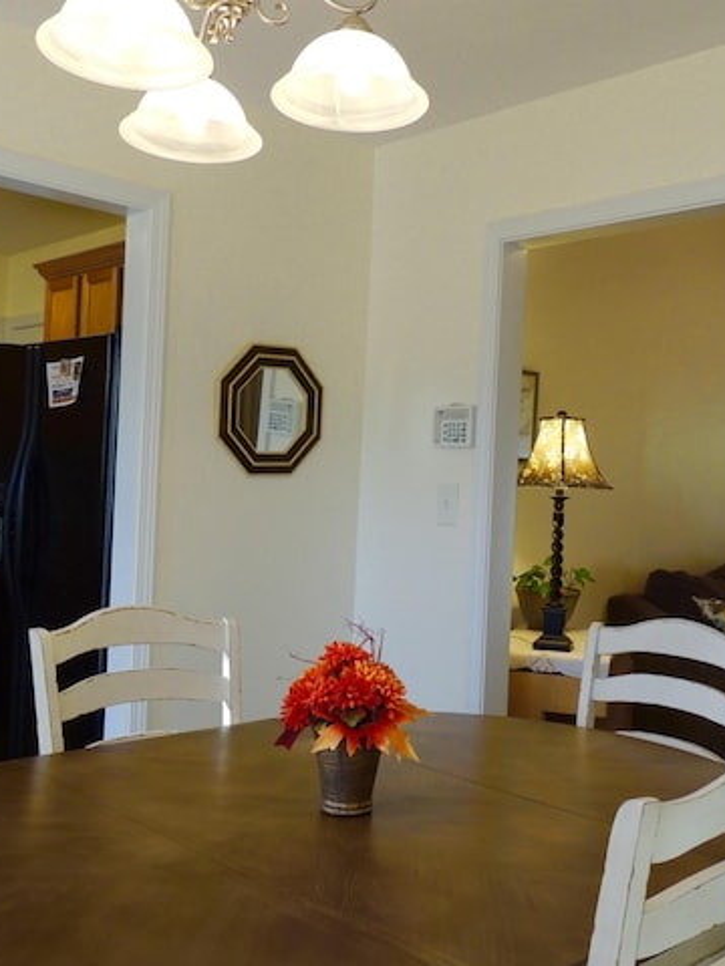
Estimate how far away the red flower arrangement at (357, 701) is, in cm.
143.6
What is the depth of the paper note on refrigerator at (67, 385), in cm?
342.8
